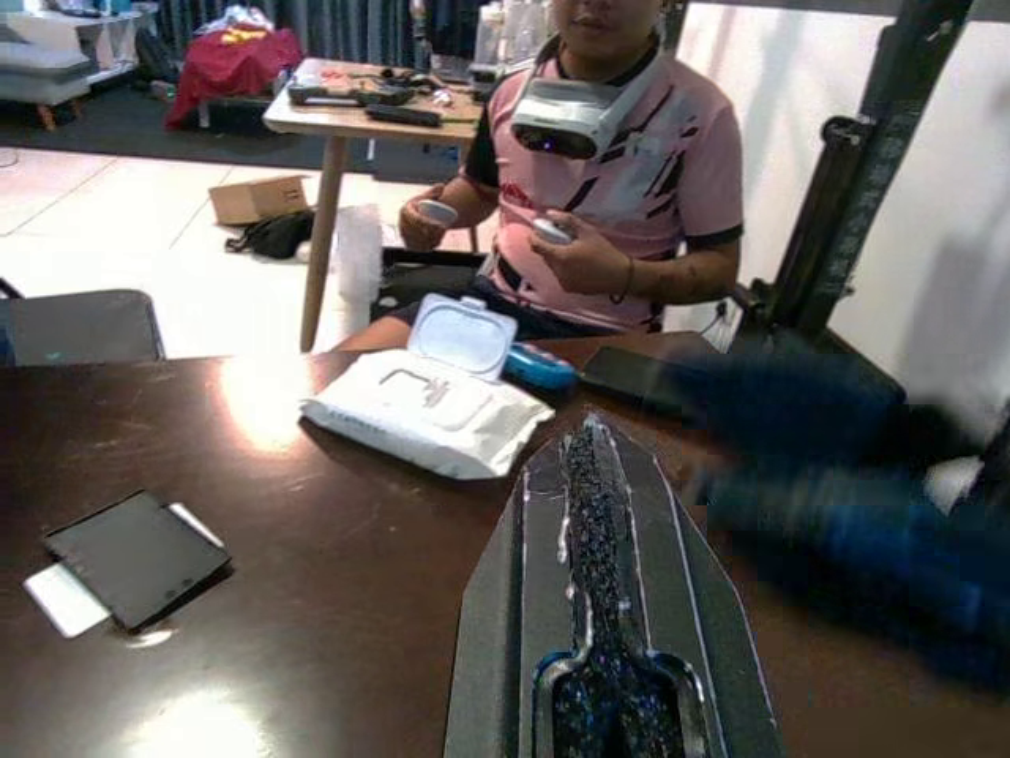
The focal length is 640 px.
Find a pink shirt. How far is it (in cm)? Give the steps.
Location: (665, 188)
Opposite edges: (499, 194), (740, 190)
Span in the image = √((740 − 499)² + (194 − 190)²) = 241 px
Actual span ≈ 35.4 cm
Depth = focal length × actual span / span in the image = 640 × 35.4 / 241 = 94.0 cm
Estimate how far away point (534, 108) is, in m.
0.896
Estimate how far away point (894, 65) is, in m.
0.709
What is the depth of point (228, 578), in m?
0.339
